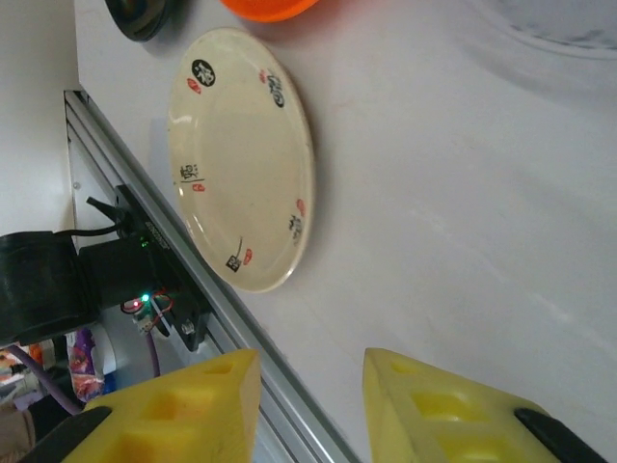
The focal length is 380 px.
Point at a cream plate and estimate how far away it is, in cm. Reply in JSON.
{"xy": [242, 155], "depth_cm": 23.7}
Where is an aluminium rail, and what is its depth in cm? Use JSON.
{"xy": [228, 315], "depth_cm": 29.5}
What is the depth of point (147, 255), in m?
0.359
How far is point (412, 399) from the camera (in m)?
0.067
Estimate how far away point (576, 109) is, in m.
0.108
